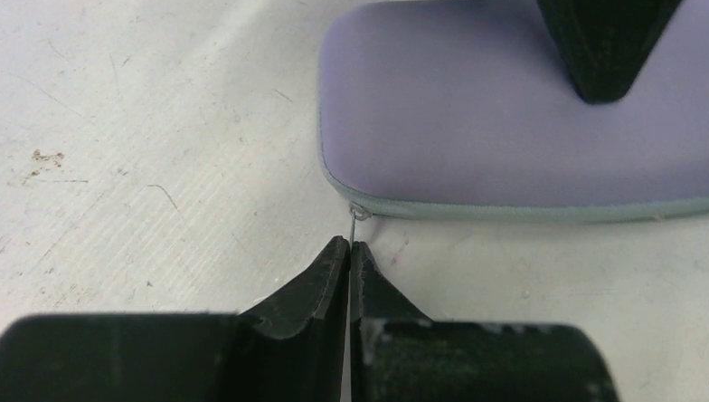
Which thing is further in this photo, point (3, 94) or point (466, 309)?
point (3, 94)

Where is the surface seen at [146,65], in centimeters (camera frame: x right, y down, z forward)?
(-10.1, -6.6, 19.3)

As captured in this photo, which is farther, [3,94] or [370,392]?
[3,94]

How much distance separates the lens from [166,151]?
0.585ft

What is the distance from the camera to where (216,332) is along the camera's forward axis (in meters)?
0.033

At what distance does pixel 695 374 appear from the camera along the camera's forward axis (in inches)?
5.36

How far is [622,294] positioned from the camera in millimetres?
146

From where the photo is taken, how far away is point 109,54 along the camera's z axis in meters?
0.196

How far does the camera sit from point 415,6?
0.421 ft

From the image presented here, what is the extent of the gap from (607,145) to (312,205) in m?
0.108

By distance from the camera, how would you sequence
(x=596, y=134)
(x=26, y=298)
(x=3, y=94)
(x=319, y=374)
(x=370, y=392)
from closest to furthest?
(x=370, y=392), (x=319, y=374), (x=596, y=134), (x=26, y=298), (x=3, y=94)

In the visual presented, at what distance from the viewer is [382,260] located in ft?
0.514

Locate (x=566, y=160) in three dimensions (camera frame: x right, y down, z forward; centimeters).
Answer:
(6.2, -1.2, 11.2)

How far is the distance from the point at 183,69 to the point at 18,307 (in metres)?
0.124

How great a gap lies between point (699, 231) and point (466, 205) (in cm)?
10.8

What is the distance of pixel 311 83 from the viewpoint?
18.3 centimetres

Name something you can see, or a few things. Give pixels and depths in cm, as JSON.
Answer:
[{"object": "lavender case", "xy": [524, 117], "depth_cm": 11.5}, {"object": "white table", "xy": [117, 117], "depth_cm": 18.6}]

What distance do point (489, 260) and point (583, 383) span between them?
0.425 ft
